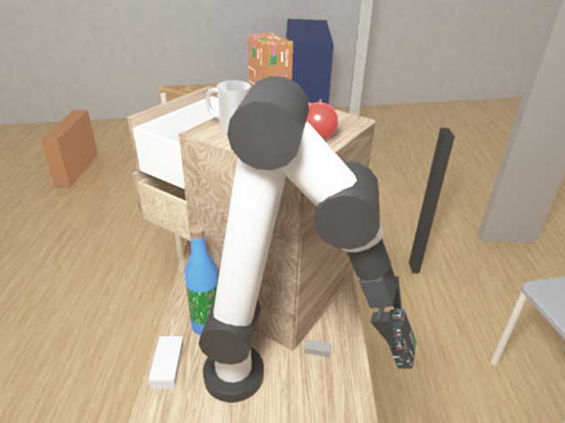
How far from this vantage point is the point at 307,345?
3.528 feet

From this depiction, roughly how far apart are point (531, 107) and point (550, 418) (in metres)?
1.433

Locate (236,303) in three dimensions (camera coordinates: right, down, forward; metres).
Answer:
(-0.086, 0.171, 0.834)

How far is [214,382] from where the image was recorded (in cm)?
97.0

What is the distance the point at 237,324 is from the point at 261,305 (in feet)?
0.664

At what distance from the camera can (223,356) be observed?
2.946 ft

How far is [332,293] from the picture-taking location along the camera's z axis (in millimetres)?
1192

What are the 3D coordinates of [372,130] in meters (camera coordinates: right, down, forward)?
(0.210, -0.188, 1.039)

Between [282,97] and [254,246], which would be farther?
[254,246]

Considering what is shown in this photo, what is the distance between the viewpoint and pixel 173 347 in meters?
1.050

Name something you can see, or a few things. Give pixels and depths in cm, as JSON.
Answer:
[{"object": "bottle", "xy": [199, 280], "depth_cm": 101.4}, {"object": "block", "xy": [166, 362], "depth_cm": 101.5}, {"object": "box", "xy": [403, 340], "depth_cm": 83.2}]

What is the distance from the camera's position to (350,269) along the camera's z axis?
4.114ft

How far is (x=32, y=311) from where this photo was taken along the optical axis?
2.169 metres

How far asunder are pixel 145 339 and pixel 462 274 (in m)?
1.676

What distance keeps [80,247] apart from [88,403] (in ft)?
3.428

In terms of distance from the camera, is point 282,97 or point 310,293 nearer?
point 282,97

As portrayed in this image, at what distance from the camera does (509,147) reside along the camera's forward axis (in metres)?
2.383
